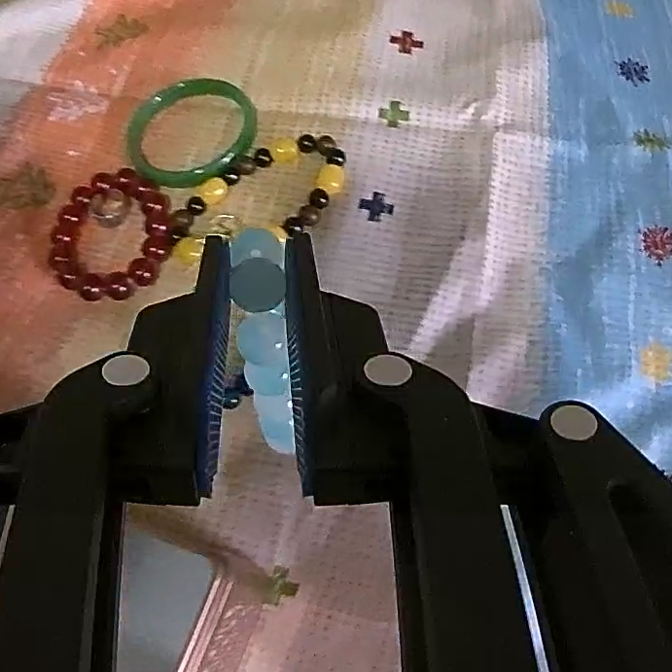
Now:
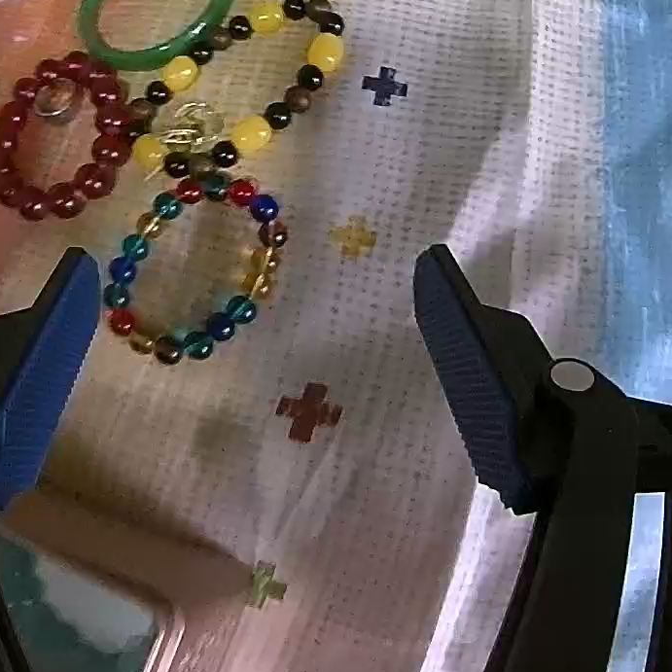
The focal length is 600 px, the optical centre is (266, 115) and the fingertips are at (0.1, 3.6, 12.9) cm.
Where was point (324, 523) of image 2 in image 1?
[328, 532]
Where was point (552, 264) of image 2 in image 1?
[504, 337]
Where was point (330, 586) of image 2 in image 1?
[334, 582]
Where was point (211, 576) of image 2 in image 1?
[236, 578]
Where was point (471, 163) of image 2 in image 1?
[441, 265]
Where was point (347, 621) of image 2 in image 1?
[349, 609]
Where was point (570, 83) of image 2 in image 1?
[521, 203]
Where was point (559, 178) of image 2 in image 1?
[511, 275]
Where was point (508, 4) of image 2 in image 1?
[474, 142]
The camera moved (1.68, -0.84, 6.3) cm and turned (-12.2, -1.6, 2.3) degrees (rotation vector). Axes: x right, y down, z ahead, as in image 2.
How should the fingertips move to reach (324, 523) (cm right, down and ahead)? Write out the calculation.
Match in image 1: (328, 532)
Lens distortion: too large to triangulate
Estimated depth ≈ 14.4 cm
Right of the camera ≈ 1.7 cm
Down from the camera ≈ 11.8 cm
Offset = (right, down, depth) - fingertips = (1.7, 11.8, 14.4) - (0.1, 3.6, 12.9) = (1.6, 8.2, 1.5) cm
Between the fingers? no
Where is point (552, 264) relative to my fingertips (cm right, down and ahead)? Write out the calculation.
Match in image 1: (504, 337)
Lens distortion: too large to triangulate
Estimated depth ≈ 17.3 cm
Right of the camera ≈ 9.2 cm
Down from the camera ≈ 4.8 cm
Offset = (right, down, depth) - fingertips = (9.2, 4.8, 17.3) - (0.1, 3.6, 12.9) = (9.1, 1.2, 4.4) cm
Between the fingers? no
